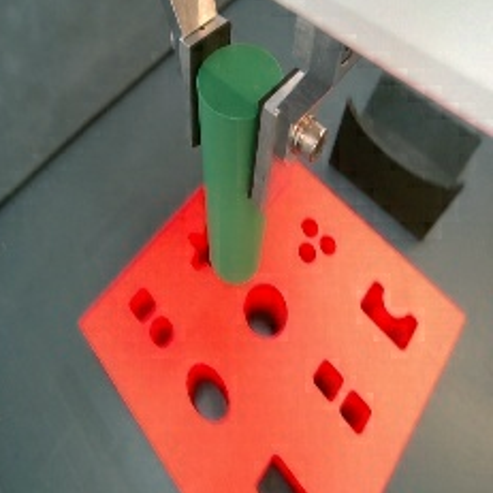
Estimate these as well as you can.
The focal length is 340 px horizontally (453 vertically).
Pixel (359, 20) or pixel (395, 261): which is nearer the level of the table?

Pixel (395, 261).

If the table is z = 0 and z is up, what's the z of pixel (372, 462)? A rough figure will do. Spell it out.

Fifty millimetres.

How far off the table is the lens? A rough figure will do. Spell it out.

Three hundred sixteen millimetres.

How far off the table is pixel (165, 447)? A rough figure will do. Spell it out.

Fifty millimetres.

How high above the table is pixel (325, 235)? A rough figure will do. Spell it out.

Forty-nine millimetres.

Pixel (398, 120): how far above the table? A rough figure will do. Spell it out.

Seventeen millimetres.

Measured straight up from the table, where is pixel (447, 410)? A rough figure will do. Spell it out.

Zero millimetres.

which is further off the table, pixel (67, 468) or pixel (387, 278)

Pixel (387, 278).

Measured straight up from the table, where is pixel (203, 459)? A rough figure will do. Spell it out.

Fifty millimetres.

